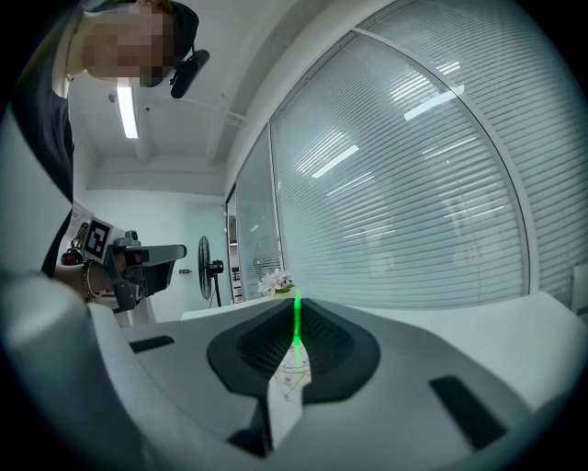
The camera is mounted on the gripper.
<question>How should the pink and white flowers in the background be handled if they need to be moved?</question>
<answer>Gently, without crushing the petals</answer>
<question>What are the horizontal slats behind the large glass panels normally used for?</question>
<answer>They are blinds, used to block light and give privacy.</answer>
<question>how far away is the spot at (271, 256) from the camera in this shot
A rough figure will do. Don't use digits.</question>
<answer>One hundred three centimetres.</answer>
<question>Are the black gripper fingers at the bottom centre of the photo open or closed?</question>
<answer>Closed or nearly closed</answer>
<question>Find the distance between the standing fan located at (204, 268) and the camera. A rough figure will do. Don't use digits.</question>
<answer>One hundred thirty-eight centimetres.</answer>
